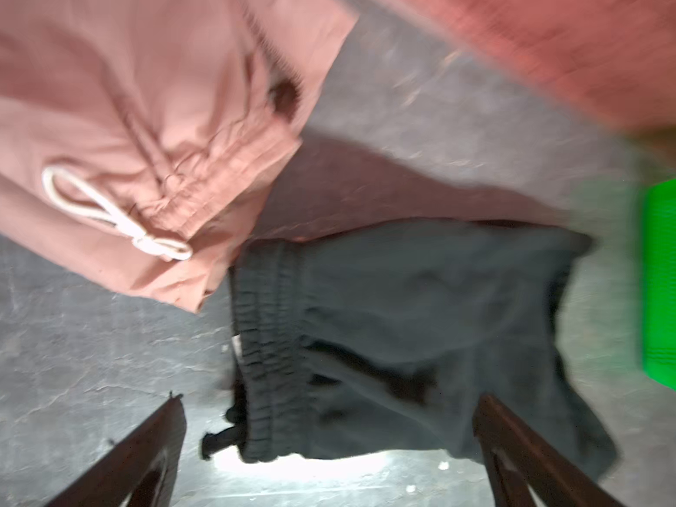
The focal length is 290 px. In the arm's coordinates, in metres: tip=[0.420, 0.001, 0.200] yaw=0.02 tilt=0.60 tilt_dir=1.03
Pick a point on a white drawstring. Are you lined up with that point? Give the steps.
White drawstring: at (164, 247)
Spot straight below the gripper: (264, 323)
Gap right in the image ≈ -0.068 m
Gap up in the image ≈ 0.053 m
Image right, in the arm's axes = (cos(yaw), sin(yaw)) = (cos(0.02), sin(0.02)) = (1.000, 0.020)
Image up, in the arm's axes = (-sin(yaw), cos(yaw)) = (-0.020, 1.000)
Move = gap right × image right + gap up × image up = -0.068 × (1.000, 0.020) + 0.053 × (-0.020, 1.000) = (-0.069, 0.052) m
Target = tip + move = (0.420, 0.001) + (-0.069, 0.052) = (0.351, 0.053) m
Distance to move = √((-0.069)² + 0.052²) = 0.086 m
Lined up (within 0.02 m)? 0.086 ≥ 0.02, so no
